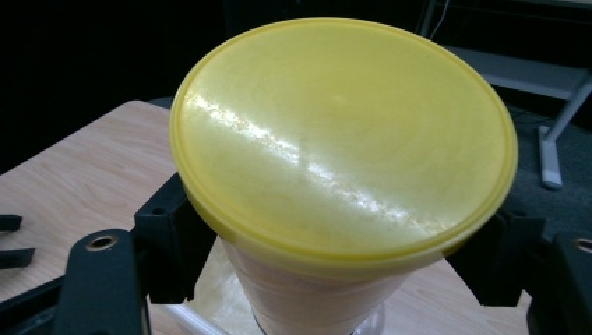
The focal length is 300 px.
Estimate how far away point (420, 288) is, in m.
0.363
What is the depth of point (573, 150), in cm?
148.9
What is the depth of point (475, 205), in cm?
6.0
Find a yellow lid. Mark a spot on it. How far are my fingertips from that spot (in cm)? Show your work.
Where the fingertips would meet: pixel (319, 185), depth: about 11.2 cm
Yellow lid: pixel (344, 136), depth: about 7.0 cm
Ahead = object depth - fingertip depth = 7.0 - 11.2 = -4.2 cm
Right of the fingertips: about 0.2 cm
Down from the fingertips: about -1.4 cm
Straight-line distance = sqrt(ahead^2 + right^2 + down^2) = sqrt((-4.2)^2 + 0.2^2 + (-1.4)^2) = 4.4 cm
